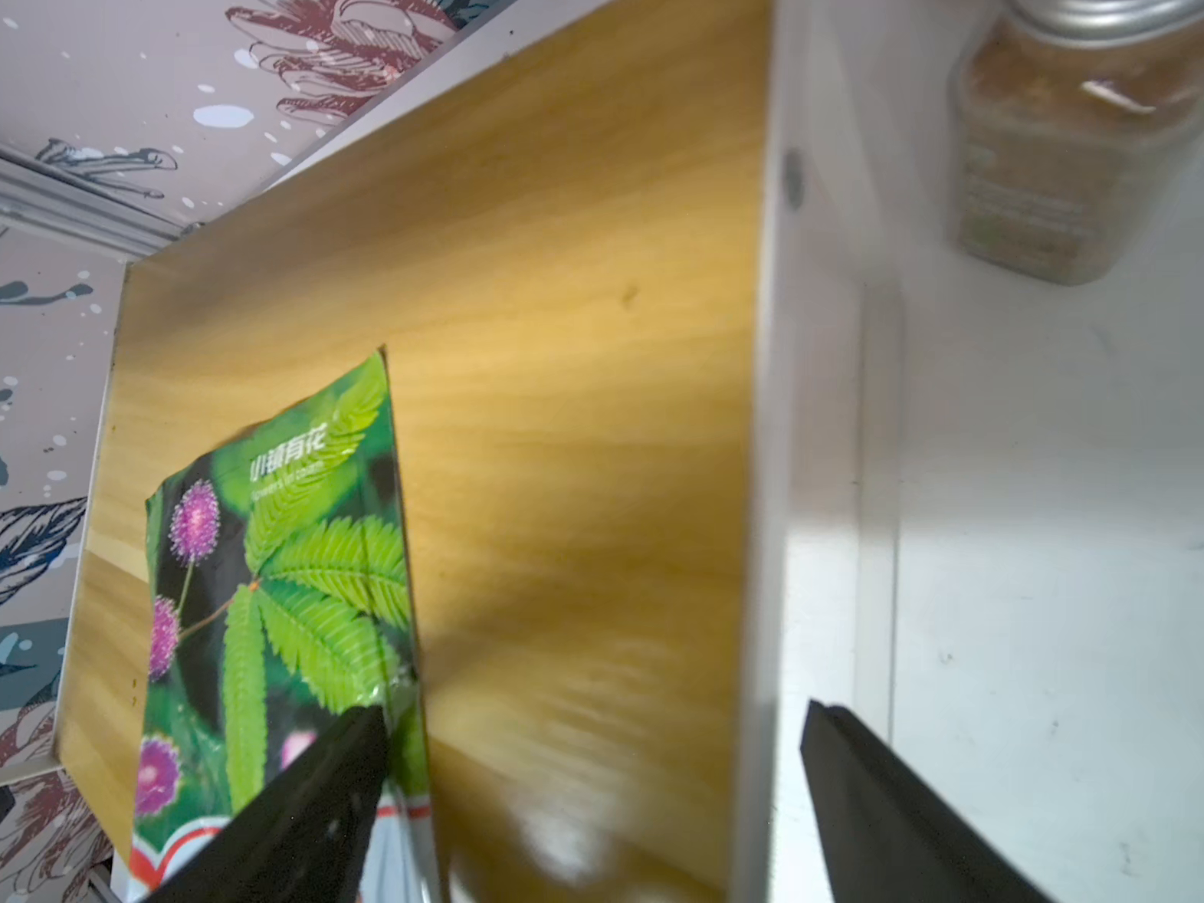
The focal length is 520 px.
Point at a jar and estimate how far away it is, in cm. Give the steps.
Position in the image: (1094, 77)
Edge pixels: (990, 20), (1187, 155)
Apparent span = sqrt((1187 - 990)^2 + (155 - 20)^2) = 239 px
Physical span: about 5.2 cm
Distance from the camera = focal length * physical span / apparent span = 520 * 5.2 / 239 = 11.3 cm
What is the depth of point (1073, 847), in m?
0.159
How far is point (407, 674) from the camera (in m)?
0.092
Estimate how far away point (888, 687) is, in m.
0.191
